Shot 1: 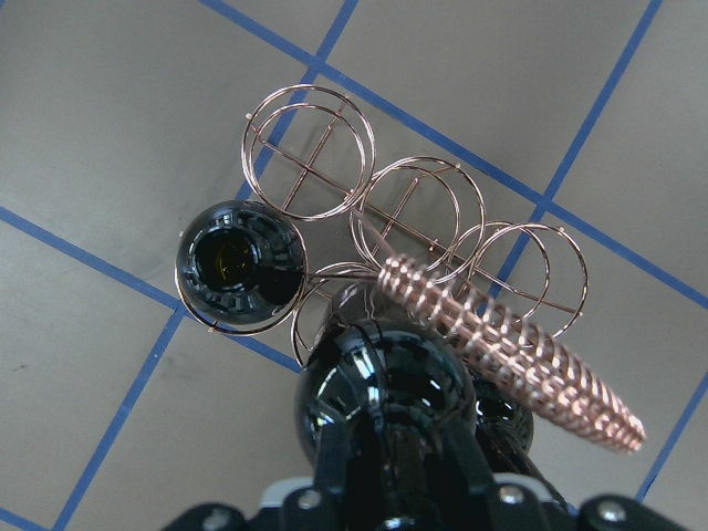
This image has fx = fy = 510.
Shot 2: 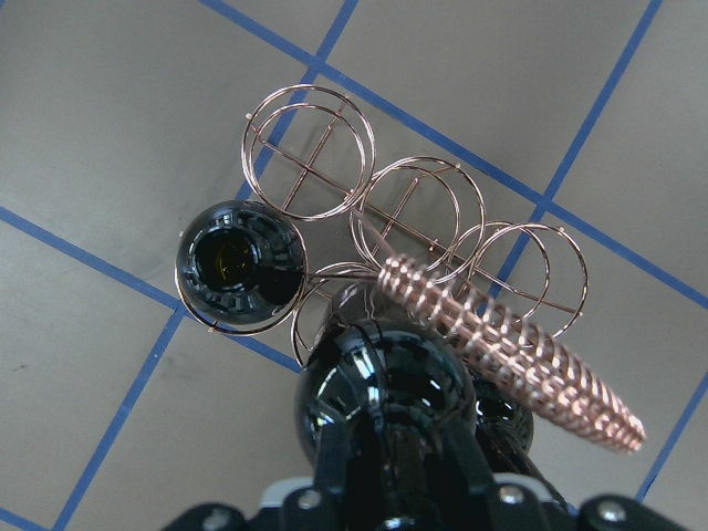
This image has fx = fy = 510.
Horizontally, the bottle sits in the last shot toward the left.
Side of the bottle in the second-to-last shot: left.
